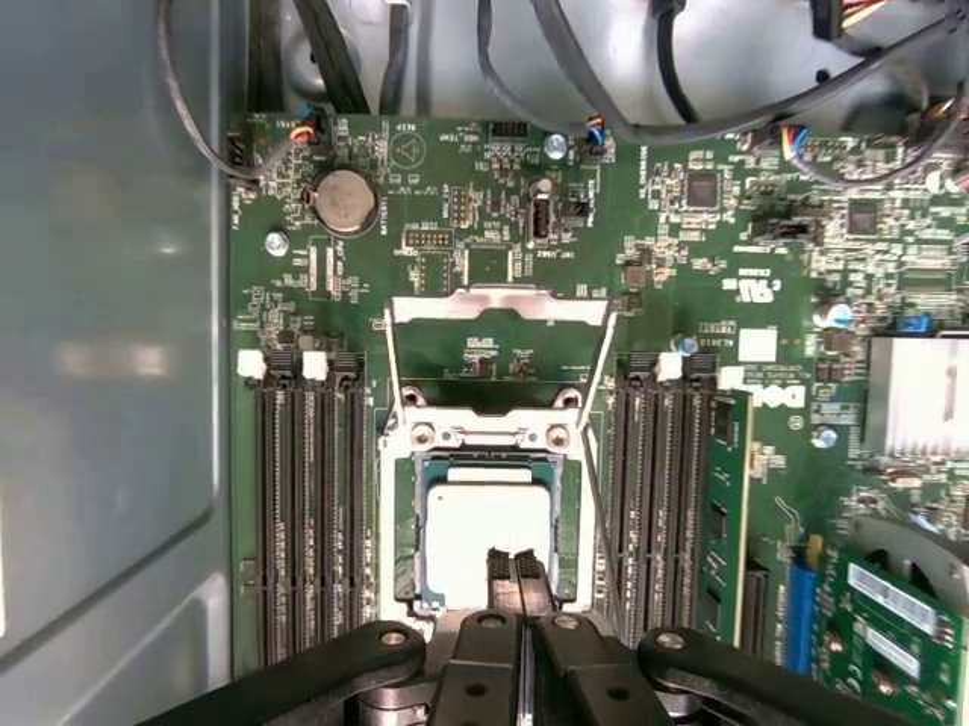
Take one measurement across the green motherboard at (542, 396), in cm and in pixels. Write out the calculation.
Real span ≈ 22.8 cm
Edges: (234, 395), (868, 398)
Apparent span = √((868 - 234)² + (398 - 395)²) = 634 px
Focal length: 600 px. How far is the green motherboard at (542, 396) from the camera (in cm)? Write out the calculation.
Depth = focal length · real span / apparent span = 600 · 22.8 / 634 = 21.6 cm
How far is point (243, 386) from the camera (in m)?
0.207
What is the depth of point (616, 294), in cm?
21.2
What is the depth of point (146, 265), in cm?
16.0
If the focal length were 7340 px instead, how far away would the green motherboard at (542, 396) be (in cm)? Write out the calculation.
Depth = focal length · real span / apparent span = 7340 · 22.8 / 634 = 264.0 cm
